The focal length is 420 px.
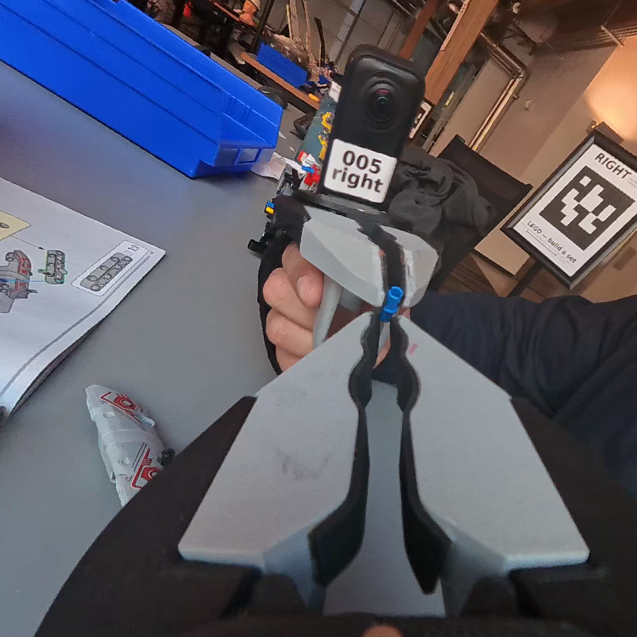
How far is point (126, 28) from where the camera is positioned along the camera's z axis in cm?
47.8

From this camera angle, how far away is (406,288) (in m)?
0.140

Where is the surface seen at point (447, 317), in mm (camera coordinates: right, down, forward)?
(126, -1, 389)

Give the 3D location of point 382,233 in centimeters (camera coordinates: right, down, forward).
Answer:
(3.3, -3.9, 20.0)

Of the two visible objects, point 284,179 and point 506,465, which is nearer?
point 506,465

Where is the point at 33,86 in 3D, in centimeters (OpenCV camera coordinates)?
(-28.3, -23.4, 52.0)

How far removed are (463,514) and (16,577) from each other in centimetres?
15.8

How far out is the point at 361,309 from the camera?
0.788 ft

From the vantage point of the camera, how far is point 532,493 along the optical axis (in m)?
0.066

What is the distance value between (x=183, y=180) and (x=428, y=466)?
50.5 cm

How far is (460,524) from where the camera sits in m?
0.063

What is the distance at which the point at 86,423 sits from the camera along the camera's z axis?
0.687 feet

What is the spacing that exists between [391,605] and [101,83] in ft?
1.828

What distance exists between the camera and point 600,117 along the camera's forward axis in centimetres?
461.2

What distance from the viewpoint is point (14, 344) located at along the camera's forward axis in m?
0.218

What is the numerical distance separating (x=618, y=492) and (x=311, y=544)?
0.053 meters

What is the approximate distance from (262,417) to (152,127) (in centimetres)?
50.4

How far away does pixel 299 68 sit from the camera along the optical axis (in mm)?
2578

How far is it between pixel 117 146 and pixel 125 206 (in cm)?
13.7
